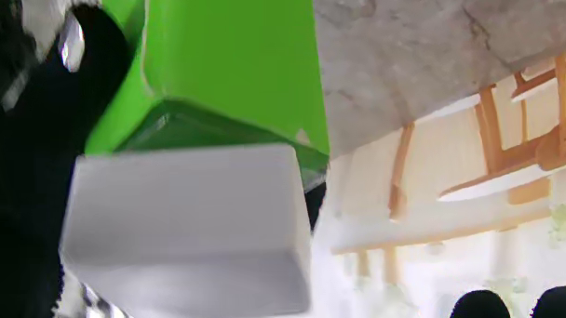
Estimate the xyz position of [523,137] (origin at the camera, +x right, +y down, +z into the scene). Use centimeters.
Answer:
(27.6, -2.6, 56.4)

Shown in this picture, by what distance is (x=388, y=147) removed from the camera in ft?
2.456

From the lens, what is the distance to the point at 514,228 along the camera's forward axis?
0.531m

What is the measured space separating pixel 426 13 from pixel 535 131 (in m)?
0.229

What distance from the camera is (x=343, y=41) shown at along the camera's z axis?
18.15 inches

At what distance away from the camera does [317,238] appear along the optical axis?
849mm

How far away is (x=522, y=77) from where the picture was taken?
54.7 cm

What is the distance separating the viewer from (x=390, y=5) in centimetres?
40.9

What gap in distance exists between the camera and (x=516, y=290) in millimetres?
490

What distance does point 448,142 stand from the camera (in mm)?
656

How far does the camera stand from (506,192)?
1.816 feet

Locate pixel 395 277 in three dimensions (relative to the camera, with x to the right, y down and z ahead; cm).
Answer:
(15.4, 16.2, 67.2)

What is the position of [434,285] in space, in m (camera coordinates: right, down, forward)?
(0.188, 0.157, 0.604)

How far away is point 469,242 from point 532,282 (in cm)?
11.0
